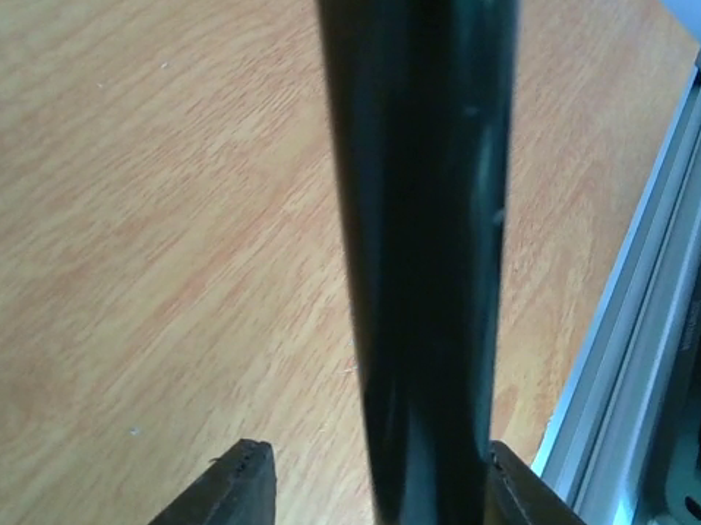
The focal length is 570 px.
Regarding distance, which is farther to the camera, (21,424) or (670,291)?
(670,291)

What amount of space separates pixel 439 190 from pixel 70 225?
14.6cm

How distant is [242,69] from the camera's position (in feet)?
0.716

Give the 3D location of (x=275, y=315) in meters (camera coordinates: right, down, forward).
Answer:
(-0.024, 0.017, 0.186)

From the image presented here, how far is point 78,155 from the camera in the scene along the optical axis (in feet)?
0.582

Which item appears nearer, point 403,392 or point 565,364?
point 403,392

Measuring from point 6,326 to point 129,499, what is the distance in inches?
2.18

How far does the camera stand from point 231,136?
0.671 feet

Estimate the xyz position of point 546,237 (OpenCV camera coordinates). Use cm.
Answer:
(9.0, -1.1, 25.9)

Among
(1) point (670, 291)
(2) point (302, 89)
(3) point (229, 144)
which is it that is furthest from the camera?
(1) point (670, 291)

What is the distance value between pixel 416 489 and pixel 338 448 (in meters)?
0.113

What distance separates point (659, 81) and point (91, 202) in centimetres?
35.5

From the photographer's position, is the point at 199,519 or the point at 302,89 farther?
the point at 302,89

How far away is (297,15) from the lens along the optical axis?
243mm

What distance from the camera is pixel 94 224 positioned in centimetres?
17.2

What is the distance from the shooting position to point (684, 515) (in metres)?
0.216

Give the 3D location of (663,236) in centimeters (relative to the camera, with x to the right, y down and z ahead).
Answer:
(17.7, -1.5, 31.6)

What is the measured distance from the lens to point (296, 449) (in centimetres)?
17.2

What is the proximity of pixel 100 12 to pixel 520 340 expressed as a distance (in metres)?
0.197

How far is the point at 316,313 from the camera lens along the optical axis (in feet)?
0.632

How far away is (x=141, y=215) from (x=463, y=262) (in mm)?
144

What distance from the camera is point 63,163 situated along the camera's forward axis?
17.5cm

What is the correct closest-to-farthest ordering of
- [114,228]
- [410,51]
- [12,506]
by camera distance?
[410,51] < [12,506] < [114,228]
